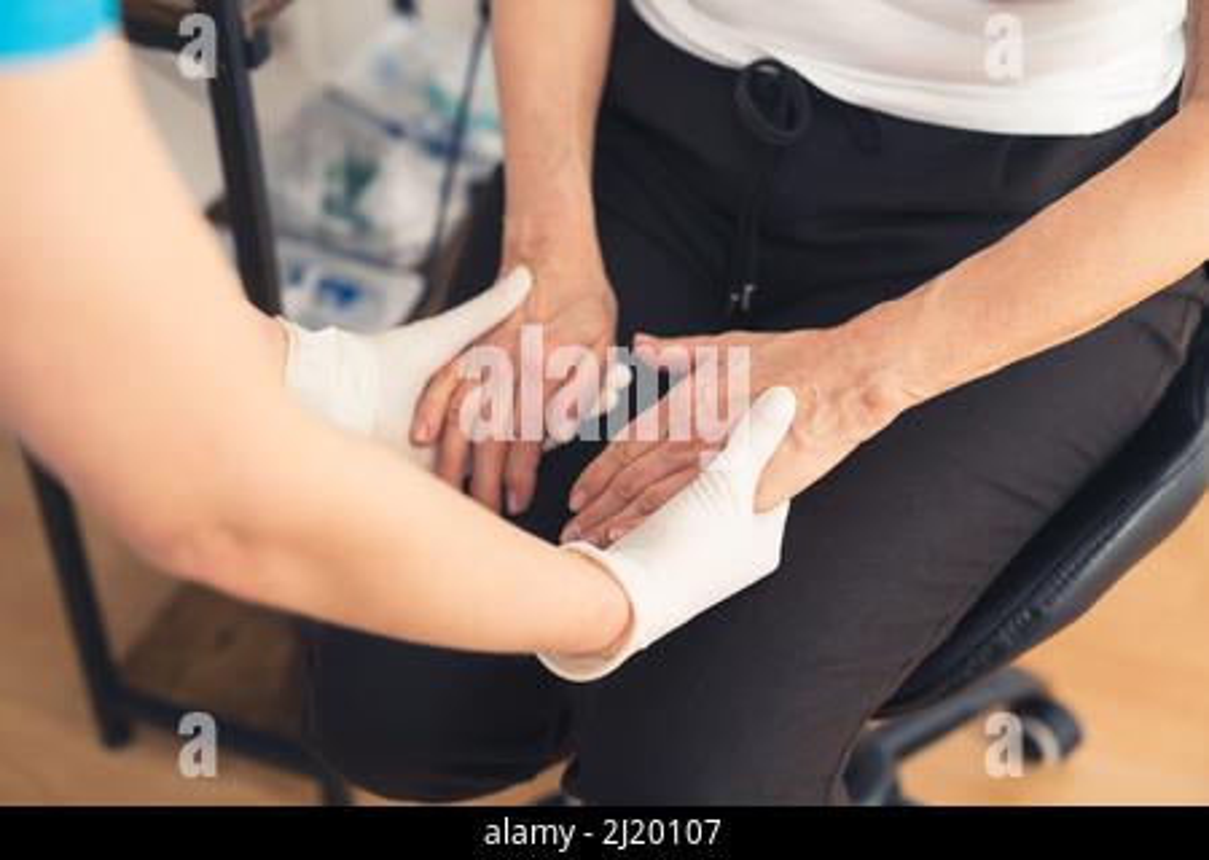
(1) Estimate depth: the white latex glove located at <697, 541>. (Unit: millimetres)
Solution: Its depth is about 1054 millimetres.
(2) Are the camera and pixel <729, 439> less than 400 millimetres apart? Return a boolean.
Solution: False
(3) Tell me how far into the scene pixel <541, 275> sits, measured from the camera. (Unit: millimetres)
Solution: Looks like 1188 millimetres.
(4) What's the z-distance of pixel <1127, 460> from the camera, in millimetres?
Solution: It's roughly 1104 millimetres from the lens.
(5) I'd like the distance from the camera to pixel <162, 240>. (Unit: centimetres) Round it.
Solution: Somewhere near 80 centimetres.
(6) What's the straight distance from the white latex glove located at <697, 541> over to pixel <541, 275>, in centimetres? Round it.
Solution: Around 20 centimetres.
